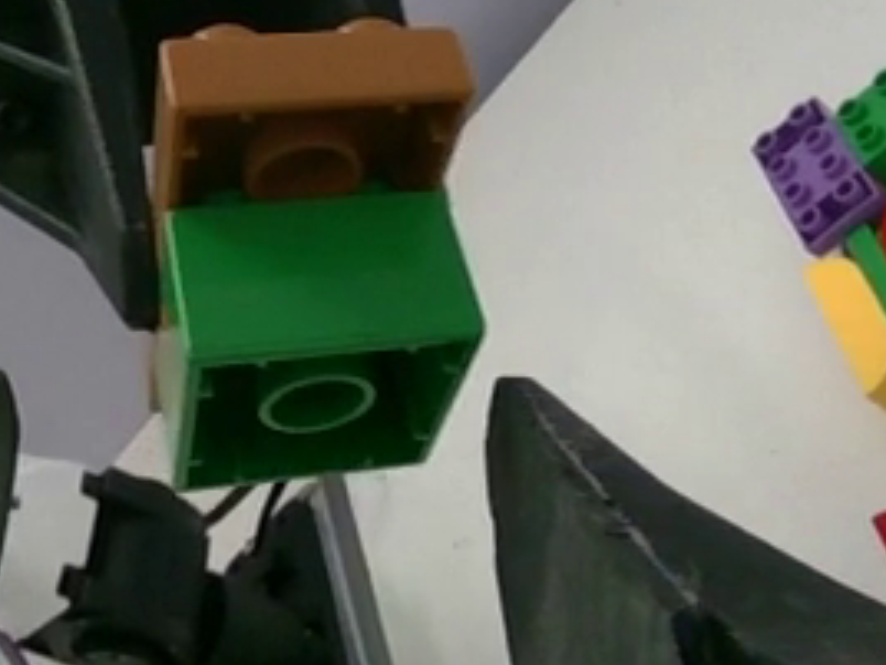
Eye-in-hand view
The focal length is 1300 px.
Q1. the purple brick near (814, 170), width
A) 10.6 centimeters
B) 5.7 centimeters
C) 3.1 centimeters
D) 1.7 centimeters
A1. C

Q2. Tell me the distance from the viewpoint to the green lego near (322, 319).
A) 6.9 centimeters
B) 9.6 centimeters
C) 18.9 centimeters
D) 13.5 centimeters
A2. D

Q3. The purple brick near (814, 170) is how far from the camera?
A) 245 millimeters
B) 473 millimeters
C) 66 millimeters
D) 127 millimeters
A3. B

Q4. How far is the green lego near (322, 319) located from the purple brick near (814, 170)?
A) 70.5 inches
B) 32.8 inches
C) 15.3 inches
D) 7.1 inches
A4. C

